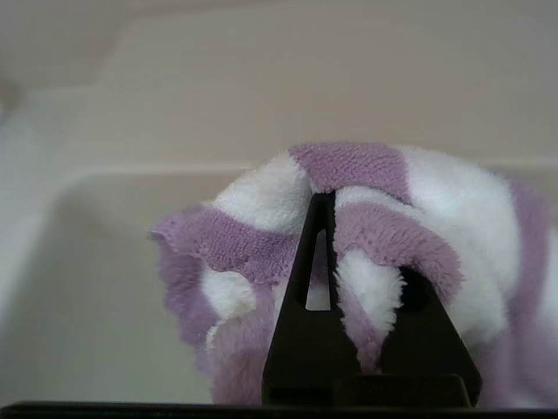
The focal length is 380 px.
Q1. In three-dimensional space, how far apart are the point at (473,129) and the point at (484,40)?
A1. Roughly 5.1 cm.

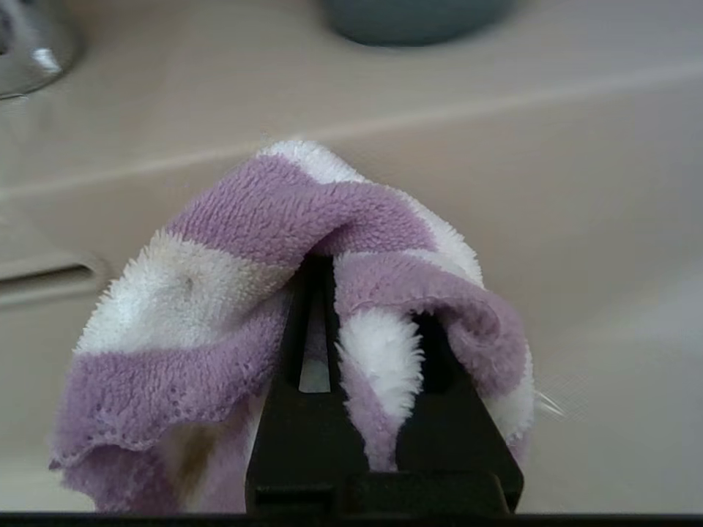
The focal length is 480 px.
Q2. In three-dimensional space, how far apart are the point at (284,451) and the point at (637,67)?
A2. Roughly 14.8 cm.

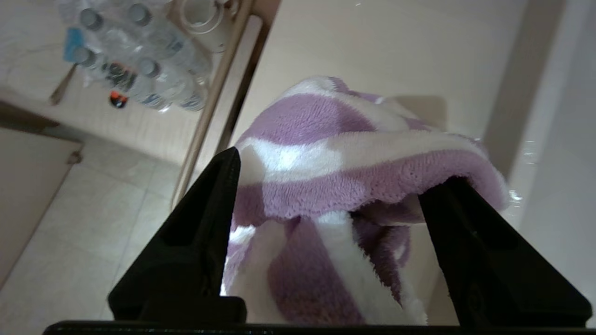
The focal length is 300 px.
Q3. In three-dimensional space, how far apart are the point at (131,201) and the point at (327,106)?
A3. Roughly 128.8 cm.

